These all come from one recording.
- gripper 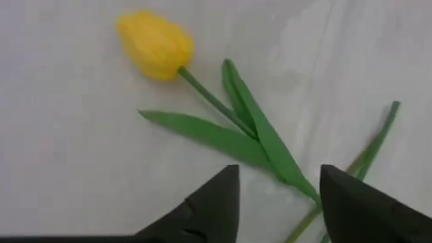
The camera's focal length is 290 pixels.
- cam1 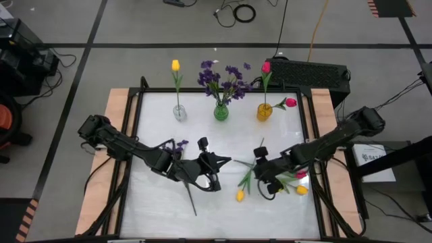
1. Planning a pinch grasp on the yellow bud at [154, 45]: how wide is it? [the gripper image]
about 3.3 centimeters
